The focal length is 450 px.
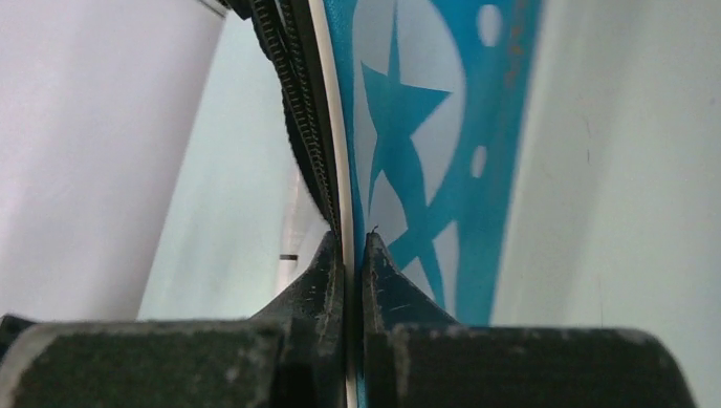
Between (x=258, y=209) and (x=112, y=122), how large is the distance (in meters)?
0.297

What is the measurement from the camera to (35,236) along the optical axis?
0.647 m

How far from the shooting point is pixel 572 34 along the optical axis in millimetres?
450

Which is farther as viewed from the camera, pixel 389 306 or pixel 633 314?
pixel 633 314

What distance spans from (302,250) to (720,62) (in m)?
0.425

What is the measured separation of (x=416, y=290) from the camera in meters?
0.096

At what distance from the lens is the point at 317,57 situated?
0.104 meters

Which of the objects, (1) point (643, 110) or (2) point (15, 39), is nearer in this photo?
(1) point (643, 110)

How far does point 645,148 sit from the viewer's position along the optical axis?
0.392 m

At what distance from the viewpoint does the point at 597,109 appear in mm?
421

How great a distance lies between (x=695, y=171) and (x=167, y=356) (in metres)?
0.444

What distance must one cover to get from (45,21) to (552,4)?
0.667 m

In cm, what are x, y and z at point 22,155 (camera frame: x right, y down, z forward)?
(-47.5, -6.8, 62.0)

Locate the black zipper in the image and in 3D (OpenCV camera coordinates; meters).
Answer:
[269, 20], at (-0.021, -0.042, 0.102)

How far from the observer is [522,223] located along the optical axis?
43.5 centimetres

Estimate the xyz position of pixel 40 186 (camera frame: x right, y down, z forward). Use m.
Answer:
(-0.464, -0.026, 0.642)

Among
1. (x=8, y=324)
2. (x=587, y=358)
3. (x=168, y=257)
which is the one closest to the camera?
(x=587, y=358)

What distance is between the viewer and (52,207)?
0.660 m
